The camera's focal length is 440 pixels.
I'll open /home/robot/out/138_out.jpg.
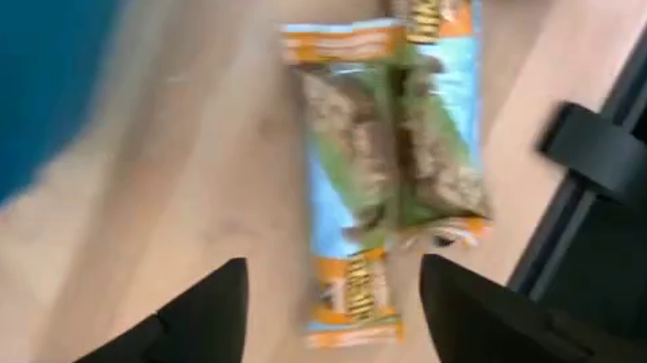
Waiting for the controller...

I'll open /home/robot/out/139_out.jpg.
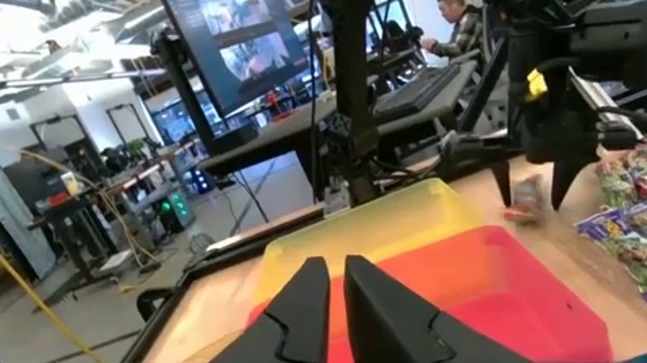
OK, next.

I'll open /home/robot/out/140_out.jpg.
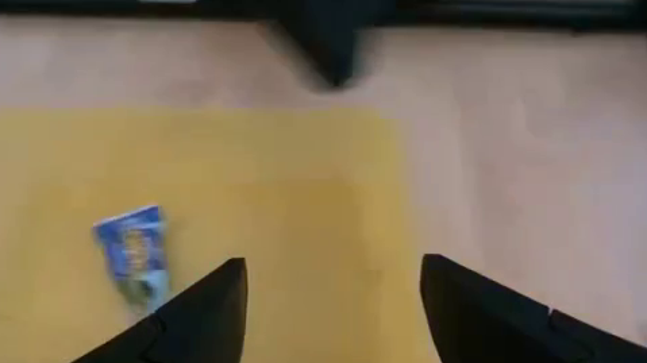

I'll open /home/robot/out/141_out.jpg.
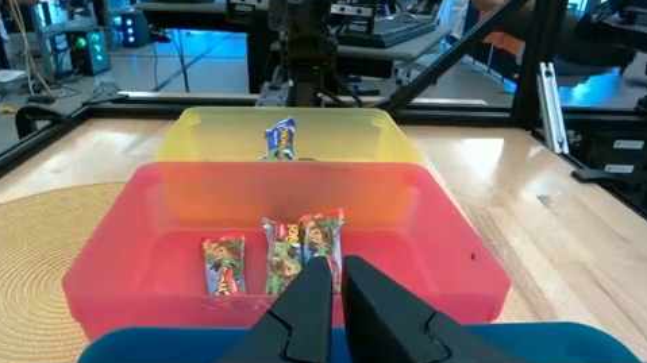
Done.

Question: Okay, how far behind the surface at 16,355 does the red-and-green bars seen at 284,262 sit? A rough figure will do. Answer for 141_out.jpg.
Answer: The red-and-green bars seen at 284,262 is farther by 0.09 m.

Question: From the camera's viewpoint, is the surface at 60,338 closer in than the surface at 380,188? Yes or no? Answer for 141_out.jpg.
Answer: yes

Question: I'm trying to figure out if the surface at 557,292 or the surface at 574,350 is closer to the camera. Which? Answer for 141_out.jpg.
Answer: That's the surface at 574,350.

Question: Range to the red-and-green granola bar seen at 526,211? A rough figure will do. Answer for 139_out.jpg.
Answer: Its depth is about 0.54 m.

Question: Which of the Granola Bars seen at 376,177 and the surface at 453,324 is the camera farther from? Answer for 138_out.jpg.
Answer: I'd go with the Granola Bars seen at 376,177.

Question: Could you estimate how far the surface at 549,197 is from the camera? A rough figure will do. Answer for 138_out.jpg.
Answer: Depth: 0.21 m.

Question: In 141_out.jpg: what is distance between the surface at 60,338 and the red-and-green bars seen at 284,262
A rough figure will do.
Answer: roughly 0.17 m

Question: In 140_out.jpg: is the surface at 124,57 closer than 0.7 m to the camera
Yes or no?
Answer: yes

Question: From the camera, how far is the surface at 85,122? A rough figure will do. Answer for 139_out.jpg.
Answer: It's roughly 4.97 m from the lens.

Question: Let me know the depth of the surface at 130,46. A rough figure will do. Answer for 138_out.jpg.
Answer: Approximately 0.16 m.

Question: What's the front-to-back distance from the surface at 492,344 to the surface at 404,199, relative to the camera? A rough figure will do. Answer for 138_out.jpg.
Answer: Roughly 0.11 m farther from the camera.

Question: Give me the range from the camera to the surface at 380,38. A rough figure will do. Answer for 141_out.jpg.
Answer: The surface at 380,38 sits about 1.05 m away.

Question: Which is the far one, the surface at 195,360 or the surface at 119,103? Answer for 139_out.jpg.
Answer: It would be the surface at 119,103.

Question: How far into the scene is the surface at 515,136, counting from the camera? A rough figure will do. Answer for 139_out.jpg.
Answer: 0.49 m from the camera.

